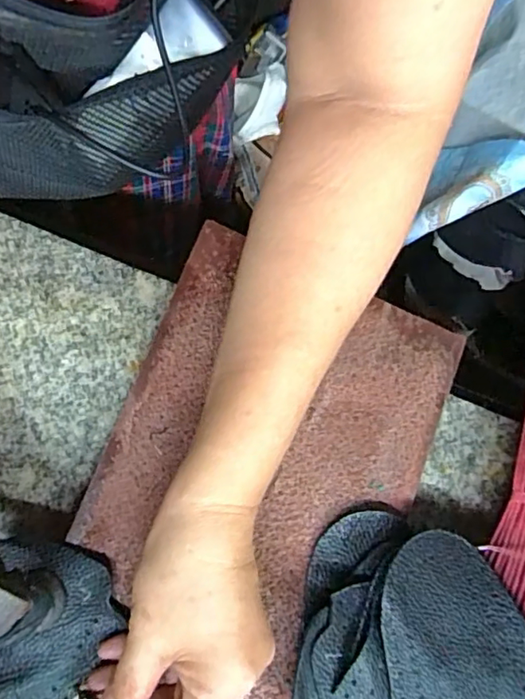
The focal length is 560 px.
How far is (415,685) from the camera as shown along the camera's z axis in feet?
0.967

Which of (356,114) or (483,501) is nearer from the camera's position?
(356,114)

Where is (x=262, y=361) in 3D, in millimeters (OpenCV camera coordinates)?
(0, 6, 260)

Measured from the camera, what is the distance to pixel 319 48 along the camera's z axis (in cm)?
24.8

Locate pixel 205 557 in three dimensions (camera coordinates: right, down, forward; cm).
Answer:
(-2.5, 9.2, 24.5)

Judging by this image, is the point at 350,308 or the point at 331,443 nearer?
the point at 350,308

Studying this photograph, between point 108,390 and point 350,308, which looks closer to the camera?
point 350,308

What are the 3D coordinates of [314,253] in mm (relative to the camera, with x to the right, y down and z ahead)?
(24, -44, 258)

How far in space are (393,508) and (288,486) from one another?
0.065 m

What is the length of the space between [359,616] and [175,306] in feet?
0.666

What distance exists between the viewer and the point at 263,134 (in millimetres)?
621

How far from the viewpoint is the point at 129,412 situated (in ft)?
1.032

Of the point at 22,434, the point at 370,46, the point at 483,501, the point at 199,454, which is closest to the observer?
the point at 370,46

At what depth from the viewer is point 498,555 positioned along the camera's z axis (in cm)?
32.5

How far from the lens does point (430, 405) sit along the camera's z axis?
0.346 meters

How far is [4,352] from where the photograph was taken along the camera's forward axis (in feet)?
1.078

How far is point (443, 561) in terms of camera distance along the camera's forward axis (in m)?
0.309

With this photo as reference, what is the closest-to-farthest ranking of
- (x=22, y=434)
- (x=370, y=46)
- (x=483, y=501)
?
(x=370, y=46)
(x=22, y=434)
(x=483, y=501)

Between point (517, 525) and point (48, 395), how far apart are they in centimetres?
28.6

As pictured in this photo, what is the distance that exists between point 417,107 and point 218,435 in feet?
0.565

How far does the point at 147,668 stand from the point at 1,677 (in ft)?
0.302

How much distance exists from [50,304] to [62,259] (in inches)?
1.13

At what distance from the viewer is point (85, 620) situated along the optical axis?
0.957 feet
